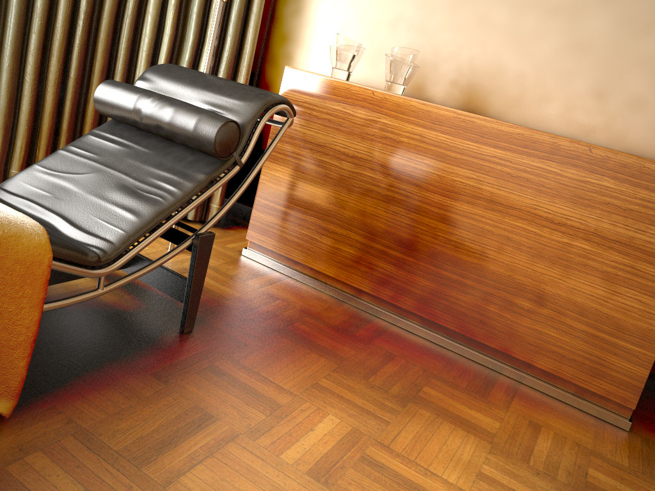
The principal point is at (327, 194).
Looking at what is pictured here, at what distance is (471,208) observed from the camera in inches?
83.3

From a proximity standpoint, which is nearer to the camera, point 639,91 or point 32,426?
point 32,426

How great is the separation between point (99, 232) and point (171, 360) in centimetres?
43

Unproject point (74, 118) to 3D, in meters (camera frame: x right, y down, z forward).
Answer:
(-1.22, -0.37, 2.73)

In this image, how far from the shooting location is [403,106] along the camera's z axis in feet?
7.28

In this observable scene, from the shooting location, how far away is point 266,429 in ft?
4.77

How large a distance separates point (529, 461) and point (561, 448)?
176 mm

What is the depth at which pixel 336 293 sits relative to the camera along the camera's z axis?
2428mm

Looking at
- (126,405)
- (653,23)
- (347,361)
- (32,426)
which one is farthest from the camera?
(653,23)

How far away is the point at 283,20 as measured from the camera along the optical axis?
2.97 metres

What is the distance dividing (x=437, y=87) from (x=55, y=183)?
1659 millimetres

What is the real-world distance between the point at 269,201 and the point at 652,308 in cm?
154

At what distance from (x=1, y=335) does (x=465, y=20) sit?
7.03ft

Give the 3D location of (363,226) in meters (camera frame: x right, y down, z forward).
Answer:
(0.15, 0.13, 2.34)

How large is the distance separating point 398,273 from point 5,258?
1464 mm

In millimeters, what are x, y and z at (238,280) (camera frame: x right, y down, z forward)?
(-368, 359, 2348)

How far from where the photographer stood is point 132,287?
6.72 feet

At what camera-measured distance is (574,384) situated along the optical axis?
201 cm

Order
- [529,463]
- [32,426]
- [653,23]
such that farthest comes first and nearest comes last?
[653,23] > [529,463] > [32,426]

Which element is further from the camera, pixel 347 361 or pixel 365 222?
pixel 365 222

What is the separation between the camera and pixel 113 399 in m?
1.42

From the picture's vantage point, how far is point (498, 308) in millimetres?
2091
